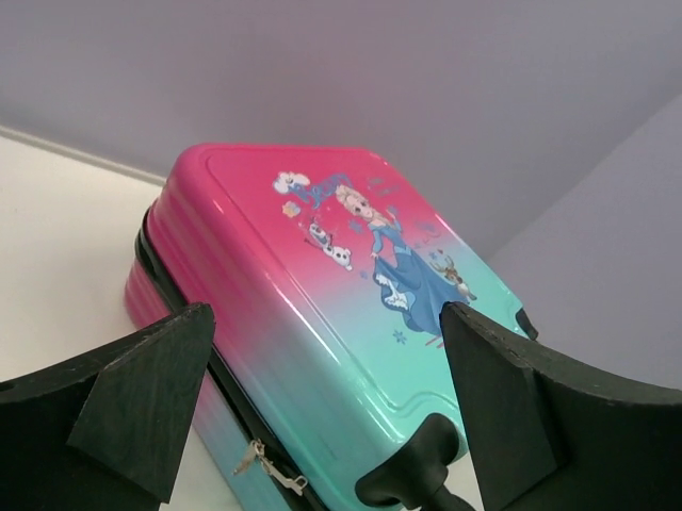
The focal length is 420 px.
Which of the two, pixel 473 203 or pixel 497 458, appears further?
pixel 473 203

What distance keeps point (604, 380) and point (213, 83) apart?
2.172 ft

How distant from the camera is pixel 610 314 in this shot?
81.1 cm

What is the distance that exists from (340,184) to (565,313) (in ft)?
2.087

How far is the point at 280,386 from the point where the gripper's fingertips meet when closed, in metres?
0.217

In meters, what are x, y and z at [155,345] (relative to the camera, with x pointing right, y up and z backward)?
(-0.047, -0.021, -0.103)

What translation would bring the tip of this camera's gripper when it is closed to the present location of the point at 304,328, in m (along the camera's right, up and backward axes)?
(-0.026, -0.037, -0.180)

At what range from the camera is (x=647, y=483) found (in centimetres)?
5.5

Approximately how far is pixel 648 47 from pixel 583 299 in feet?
1.552

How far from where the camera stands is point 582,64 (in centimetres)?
71.5

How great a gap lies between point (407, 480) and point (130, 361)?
0.888ft

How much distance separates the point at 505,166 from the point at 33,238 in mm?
813

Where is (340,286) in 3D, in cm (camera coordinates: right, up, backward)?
(-0.3, -2.3, -38.1)

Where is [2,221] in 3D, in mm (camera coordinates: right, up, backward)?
(-401, 47, -485)

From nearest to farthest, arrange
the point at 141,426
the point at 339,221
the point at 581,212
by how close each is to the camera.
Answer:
1. the point at 141,426
2. the point at 339,221
3. the point at 581,212

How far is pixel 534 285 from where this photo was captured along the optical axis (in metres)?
0.955

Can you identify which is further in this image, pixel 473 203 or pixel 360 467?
pixel 473 203

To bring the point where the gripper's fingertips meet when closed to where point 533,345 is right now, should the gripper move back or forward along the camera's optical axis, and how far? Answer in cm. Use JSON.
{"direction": "back", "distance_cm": 5.1}

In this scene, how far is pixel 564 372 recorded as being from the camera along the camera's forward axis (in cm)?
8.1

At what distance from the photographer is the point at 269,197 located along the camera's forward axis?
1.348ft

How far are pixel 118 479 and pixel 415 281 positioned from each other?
1.298 feet

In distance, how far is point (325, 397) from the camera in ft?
1.054

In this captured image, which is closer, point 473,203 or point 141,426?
point 141,426

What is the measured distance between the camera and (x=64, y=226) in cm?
52.6

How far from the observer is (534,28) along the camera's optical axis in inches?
25.65

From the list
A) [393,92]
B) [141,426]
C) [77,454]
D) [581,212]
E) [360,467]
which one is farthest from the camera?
[581,212]

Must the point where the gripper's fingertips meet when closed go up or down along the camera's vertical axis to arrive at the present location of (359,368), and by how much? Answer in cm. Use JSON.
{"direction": "down", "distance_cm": 6.7}
